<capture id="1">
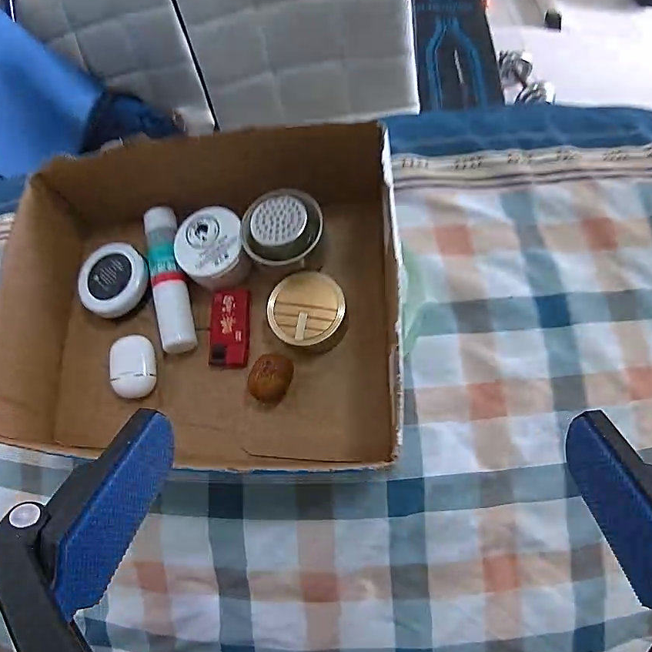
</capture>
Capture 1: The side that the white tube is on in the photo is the left.
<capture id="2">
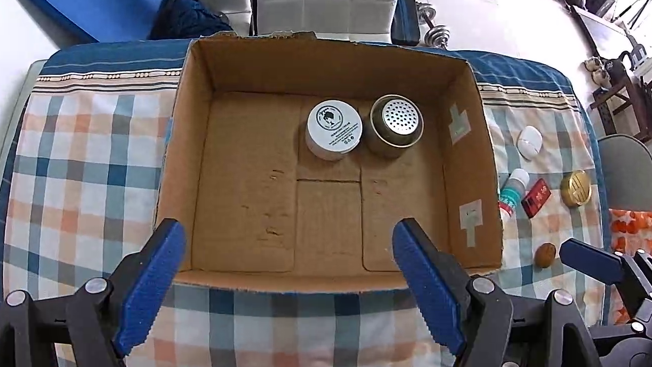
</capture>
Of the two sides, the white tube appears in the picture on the right.
